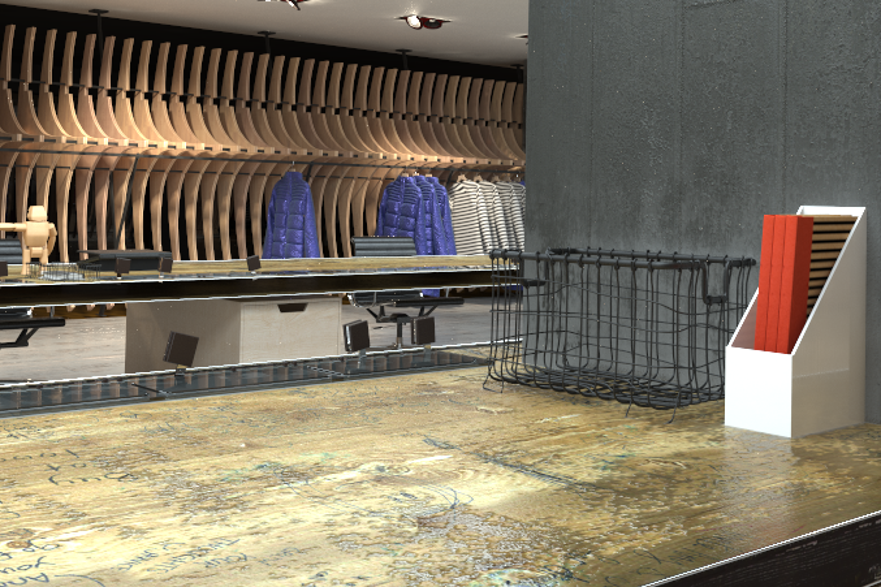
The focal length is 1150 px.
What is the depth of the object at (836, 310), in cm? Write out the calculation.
Edges: (803, 205), (800, 437)
Actual size ≈ 40.9 cm
Apparent size = √((803 - 800)² + (437 - 205)²) = 232 px
Depth = focal length × actual size / apparent size = 1150 × 40.9 / 232 = 202.7 cm
